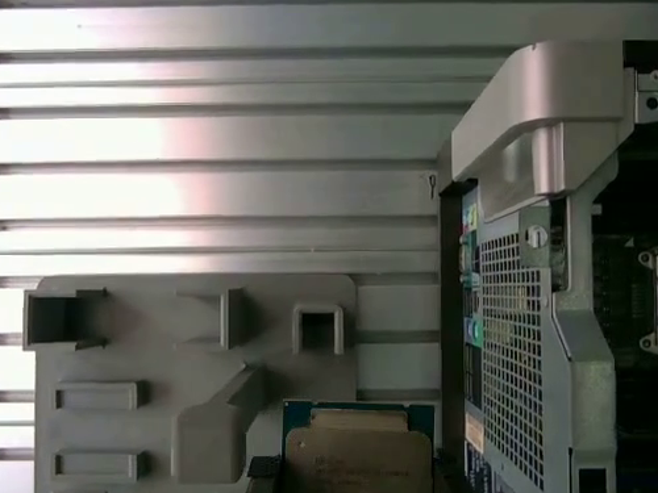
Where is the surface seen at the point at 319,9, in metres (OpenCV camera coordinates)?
(-0.007, -0.168, 0.377)

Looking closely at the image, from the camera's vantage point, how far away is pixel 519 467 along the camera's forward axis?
238 mm

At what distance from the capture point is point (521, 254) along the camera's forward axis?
20.6 centimetres

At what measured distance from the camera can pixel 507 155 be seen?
0.241 meters

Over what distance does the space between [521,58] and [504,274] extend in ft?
0.347

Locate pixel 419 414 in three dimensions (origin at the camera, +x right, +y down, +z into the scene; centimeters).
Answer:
(2.8, 5.2, 15.8)

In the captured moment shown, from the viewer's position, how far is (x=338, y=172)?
1.205 ft

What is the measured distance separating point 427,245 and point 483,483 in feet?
0.528

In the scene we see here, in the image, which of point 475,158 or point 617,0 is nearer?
point 475,158

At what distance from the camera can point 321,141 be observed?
0.369 meters

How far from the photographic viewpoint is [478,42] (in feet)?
1.229

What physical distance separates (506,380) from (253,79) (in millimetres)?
259

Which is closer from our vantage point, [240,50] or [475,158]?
[475,158]

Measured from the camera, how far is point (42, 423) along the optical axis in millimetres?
345

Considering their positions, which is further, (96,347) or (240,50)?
(240,50)

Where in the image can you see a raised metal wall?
(538, 121)

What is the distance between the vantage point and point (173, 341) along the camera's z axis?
351mm

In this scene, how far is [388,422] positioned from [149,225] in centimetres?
26.5
